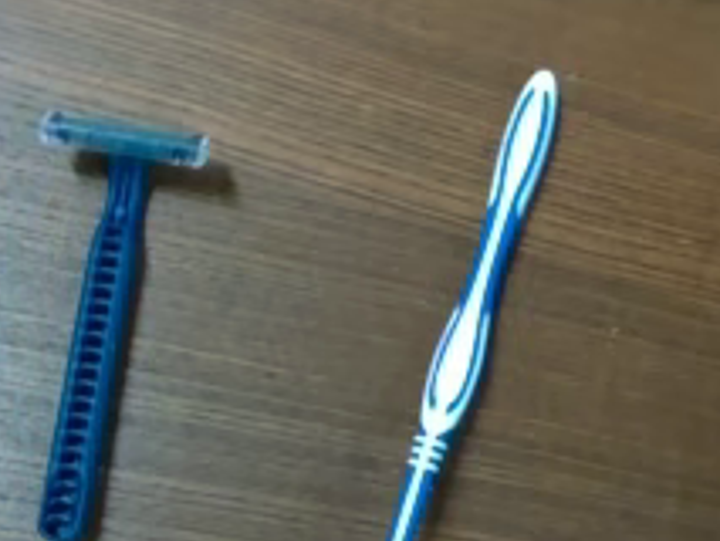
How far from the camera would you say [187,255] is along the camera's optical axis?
31.9 cm

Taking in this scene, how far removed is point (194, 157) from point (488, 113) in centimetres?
8.9

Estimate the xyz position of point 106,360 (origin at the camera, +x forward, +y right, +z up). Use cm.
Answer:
(30.0, -6.5, -2.4)

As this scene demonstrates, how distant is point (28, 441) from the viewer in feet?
0.987

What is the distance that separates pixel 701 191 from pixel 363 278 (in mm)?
110

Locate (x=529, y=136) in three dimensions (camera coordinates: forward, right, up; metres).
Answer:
(0.329, 0.052, 0.040)

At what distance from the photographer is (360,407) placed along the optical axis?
1.012ft

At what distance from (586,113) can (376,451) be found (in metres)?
0.124

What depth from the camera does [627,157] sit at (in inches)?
13.25

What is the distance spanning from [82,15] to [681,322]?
197mm

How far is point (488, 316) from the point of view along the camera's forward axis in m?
0.310

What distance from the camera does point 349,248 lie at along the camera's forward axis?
0.322m

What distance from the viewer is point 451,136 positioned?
1.098 ft

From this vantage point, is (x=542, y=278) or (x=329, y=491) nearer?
(x=329, y=491)

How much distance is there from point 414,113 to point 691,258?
0.095 m

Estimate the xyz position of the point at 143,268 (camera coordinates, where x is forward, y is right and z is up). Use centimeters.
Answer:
(31.6, -5.8, 0.0)

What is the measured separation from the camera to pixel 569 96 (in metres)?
0.341

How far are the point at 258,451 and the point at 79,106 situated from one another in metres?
0.111

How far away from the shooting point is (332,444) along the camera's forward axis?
30.5 centimetres
